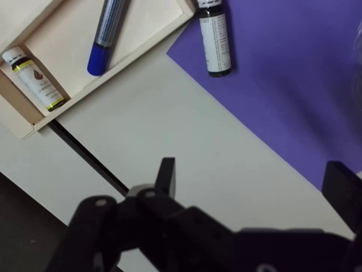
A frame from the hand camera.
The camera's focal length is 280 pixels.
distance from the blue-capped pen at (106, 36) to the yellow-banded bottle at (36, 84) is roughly 11.3cm
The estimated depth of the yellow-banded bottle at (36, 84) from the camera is 32.9cm.
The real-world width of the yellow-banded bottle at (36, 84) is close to 2.4cm.
